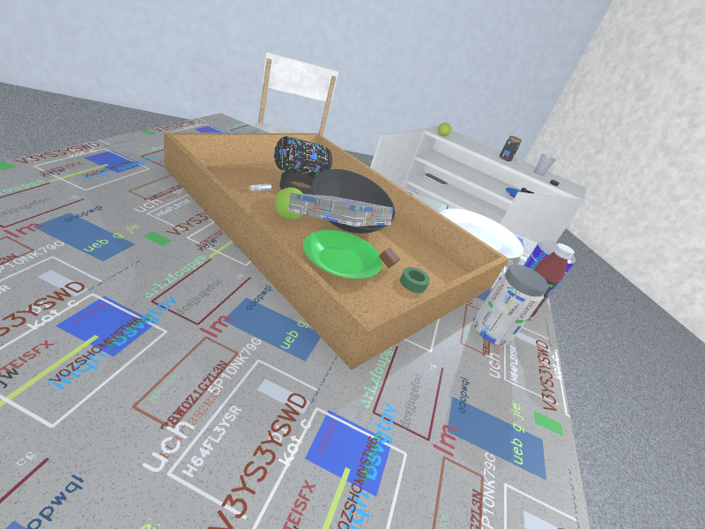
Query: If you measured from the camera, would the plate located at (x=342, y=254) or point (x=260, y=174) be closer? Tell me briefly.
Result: Closer: the plate located at (x=342, y=254)
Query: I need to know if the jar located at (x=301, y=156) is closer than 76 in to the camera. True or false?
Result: true
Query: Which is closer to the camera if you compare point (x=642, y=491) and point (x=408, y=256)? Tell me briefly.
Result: The nearer one is point (x=408, y=256).
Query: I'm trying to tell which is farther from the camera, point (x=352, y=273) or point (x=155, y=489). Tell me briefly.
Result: Point (x=352, y=273) is further away.
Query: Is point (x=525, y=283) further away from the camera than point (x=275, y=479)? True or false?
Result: true
